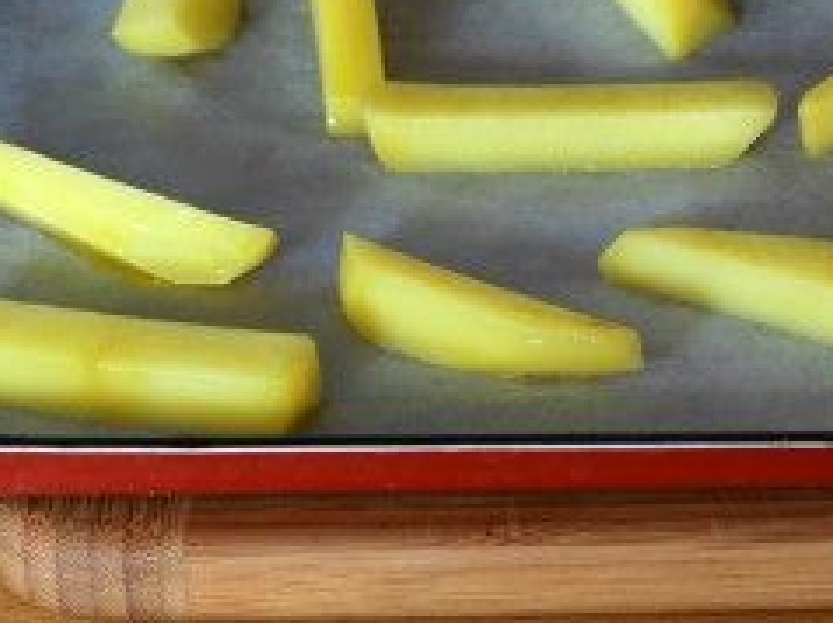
Camera distance of the pale yellow potato @ <568, 124>?
~116.6 centimetres
i need the depth for point <831, 218>
~115.5 centimetres
I want to know how far point <1, 159> is from the camera.
~114.7 centimetres
Please report the distance between the lens and point <358, 8>.
~121.0 centimetres
Give the depth of point <1, 12> relative to the camera.
~121.8 centimetres
